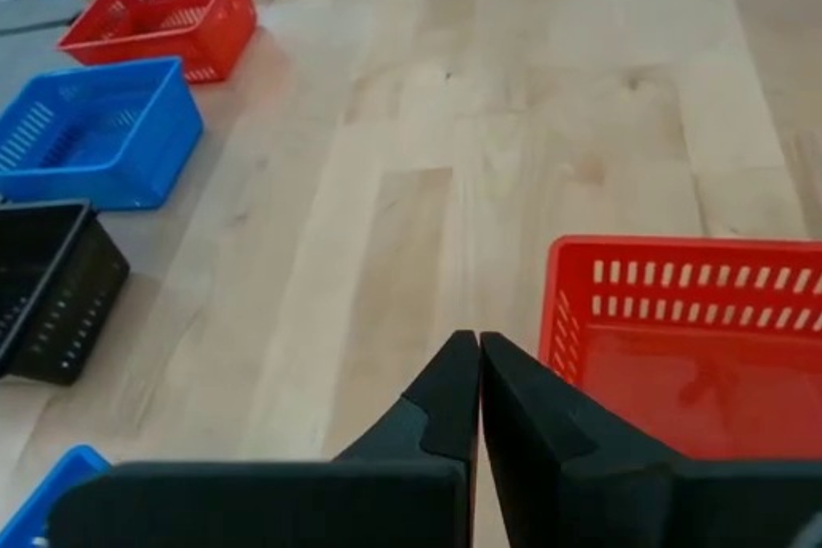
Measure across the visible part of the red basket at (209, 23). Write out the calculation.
Actual size ≈ 15.9 cm
Edges: (70, 29), (254, 29)
Size in the image = 254 - 70 = 184 px
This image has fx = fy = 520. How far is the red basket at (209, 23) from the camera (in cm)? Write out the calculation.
Depth = focal length × actual size / size in the image = 520 × 15.9 / 184 = 44.9 cm
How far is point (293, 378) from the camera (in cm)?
27.9
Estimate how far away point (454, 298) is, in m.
0.282
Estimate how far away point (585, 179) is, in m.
0.303
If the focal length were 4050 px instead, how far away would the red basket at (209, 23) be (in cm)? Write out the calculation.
Depth = focal length × actual size / size in the image = 4050 × 15.9 / 184 = 350.0 cm
